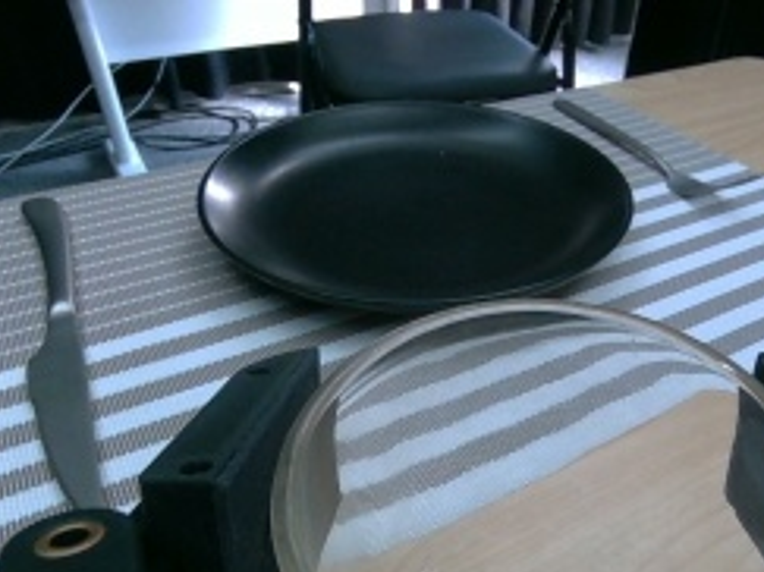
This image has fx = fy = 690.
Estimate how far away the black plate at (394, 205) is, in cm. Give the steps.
Physical size ≈ 20.5 cm
Edge pixels: (199, 209), (630, 209)
Size in pixels = 630 − 199 = 431 px
Distance from the camera = focal length × physical size / size in pixels = 690 × 20.5 / 431 = 32.8 cm
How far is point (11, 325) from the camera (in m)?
0.289
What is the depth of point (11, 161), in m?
1.621
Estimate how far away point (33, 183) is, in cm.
155.9
